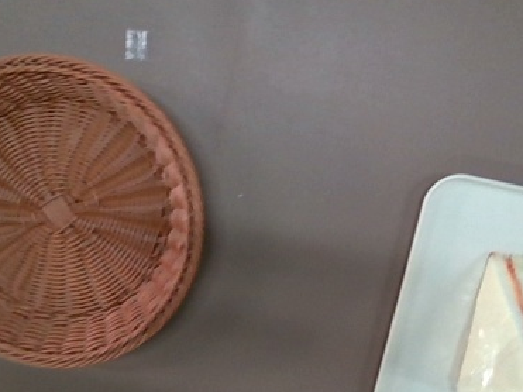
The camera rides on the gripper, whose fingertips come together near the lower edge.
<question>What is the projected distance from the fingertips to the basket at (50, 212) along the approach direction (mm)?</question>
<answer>390</answer>
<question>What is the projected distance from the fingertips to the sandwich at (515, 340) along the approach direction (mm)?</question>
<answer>305</answer>
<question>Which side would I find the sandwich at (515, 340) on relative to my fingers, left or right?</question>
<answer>right</answer>
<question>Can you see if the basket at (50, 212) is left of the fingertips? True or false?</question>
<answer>true</answer>
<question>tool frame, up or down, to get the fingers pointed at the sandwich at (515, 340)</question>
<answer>down</answer>
